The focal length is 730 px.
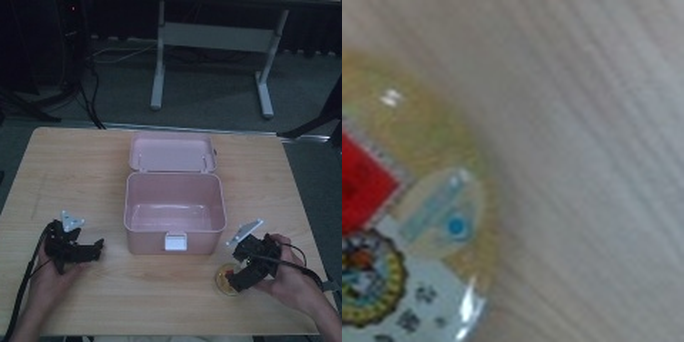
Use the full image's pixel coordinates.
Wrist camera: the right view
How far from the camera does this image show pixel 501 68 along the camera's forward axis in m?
0.164

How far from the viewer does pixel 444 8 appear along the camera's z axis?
0.161m

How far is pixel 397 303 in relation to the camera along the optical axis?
5.29 inches

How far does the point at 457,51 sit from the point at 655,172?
0.175 ft

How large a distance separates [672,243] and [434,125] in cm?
6.9

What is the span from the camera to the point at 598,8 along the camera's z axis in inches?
6.73

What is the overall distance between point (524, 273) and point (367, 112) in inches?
2.18

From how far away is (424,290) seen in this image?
13.6 centimetres

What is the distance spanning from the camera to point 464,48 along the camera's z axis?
0.162 m

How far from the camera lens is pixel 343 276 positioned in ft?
0.432

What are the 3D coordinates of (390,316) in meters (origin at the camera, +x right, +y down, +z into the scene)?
(-0.023, 0.027, 0.134)

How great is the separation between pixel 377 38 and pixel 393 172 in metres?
0.037

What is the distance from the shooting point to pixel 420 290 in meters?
0.136

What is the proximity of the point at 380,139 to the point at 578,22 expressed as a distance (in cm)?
6.0

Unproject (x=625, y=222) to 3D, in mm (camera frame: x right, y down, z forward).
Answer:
(24, 12, 173)

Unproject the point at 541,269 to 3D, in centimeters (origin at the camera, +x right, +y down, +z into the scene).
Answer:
(0.6, 2.2, 16.7)

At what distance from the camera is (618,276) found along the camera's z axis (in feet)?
0.566

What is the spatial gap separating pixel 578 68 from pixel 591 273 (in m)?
0.046
